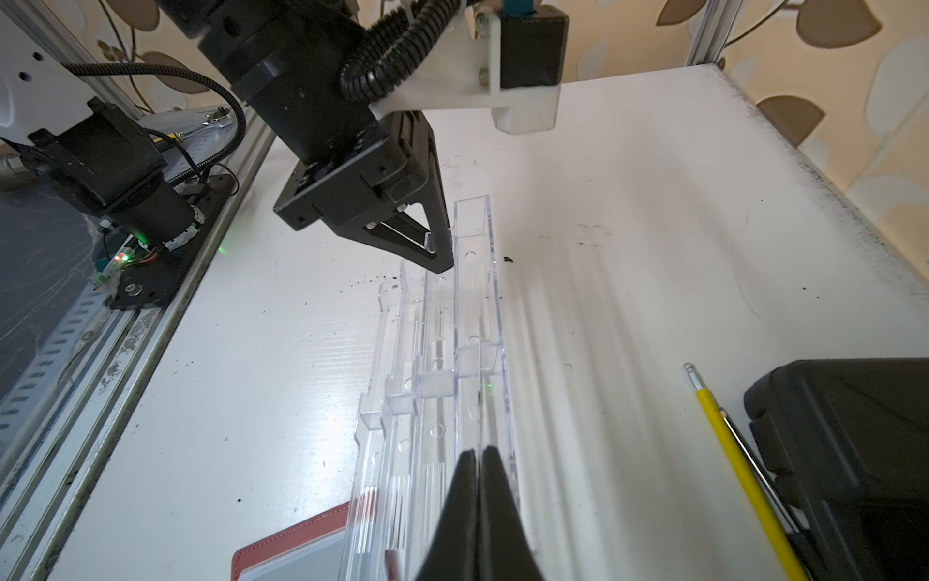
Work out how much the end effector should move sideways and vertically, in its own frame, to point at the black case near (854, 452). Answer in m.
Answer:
right 0.199 metres; down 0.062 metres
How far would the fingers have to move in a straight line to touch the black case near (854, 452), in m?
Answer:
0.215 metres
